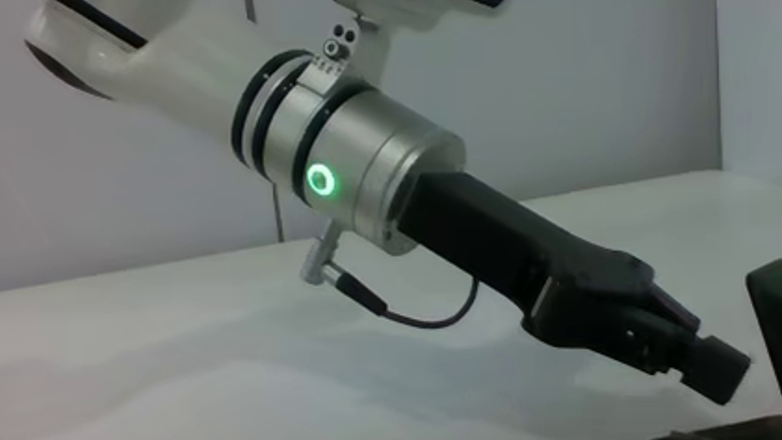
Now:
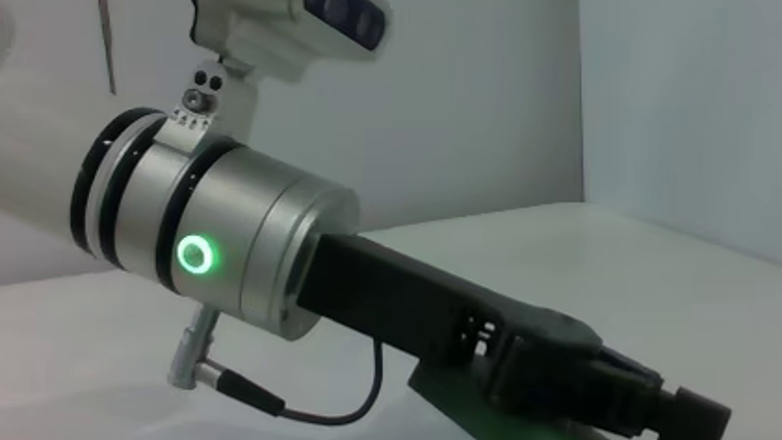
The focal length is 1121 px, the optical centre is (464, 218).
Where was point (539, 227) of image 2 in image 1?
[676, 195]
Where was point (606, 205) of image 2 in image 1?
[745, 171]
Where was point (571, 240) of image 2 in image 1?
[709, 208]
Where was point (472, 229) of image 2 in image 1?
[607, 198]
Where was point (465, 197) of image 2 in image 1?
[598, 167]
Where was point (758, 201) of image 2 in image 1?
out of view
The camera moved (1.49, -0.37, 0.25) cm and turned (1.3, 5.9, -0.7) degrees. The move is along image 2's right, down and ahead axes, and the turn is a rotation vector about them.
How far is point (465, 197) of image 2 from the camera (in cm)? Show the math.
Same point in image 1: (598, 167)
Lens distortion: small
Without the rotation = (598, 167) rotated by (-1.3, -5.9, 0.7) degrees = (482, 194)
Disparity in x = 482 - 465 = 17 px
Pixels from centre = 482 - 464 = 18 px
Depth = (focal length * move right - pixels from centre * move ahead) / disparity = (1121 * 1.49 - 18 * 0.25) / 17 = (1670.29 - 4.5) / 17 = 1665.79 / 17 = 98.0 cm
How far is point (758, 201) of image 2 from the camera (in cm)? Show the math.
Same point in image 1: out of view, so can't triangulate
Depth: about 80.1 cm
